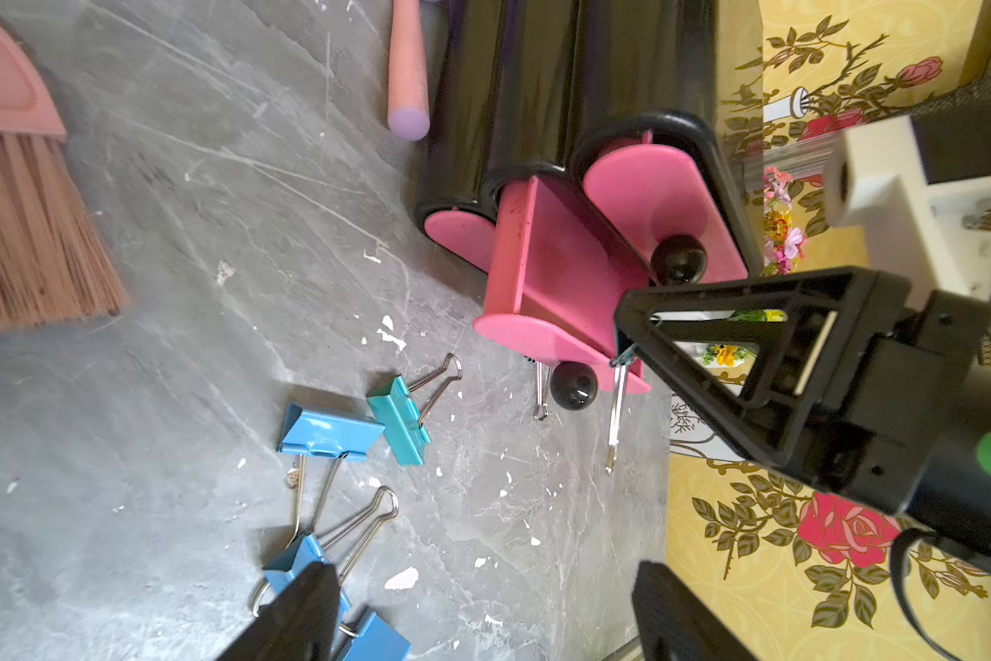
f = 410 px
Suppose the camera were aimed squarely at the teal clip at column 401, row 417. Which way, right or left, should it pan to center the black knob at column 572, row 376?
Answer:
right
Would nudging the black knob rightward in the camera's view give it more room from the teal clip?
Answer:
yes
